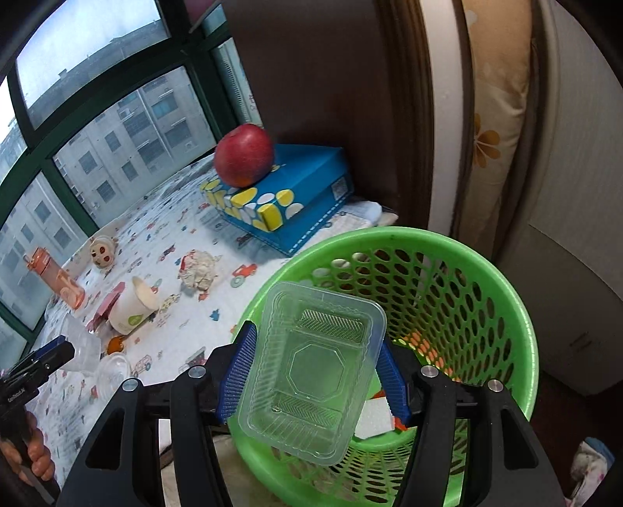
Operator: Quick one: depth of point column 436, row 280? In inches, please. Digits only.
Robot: 9.7
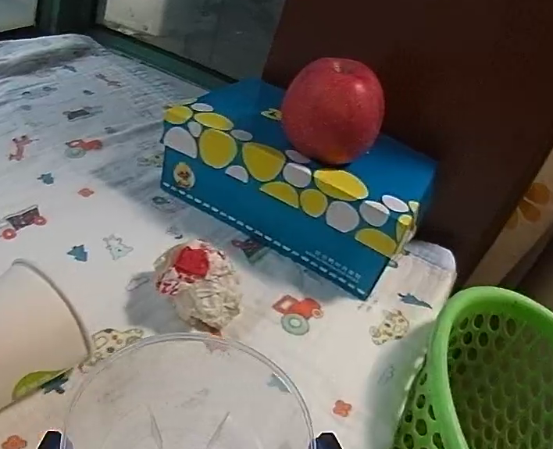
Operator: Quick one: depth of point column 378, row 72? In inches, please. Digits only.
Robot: 18.8
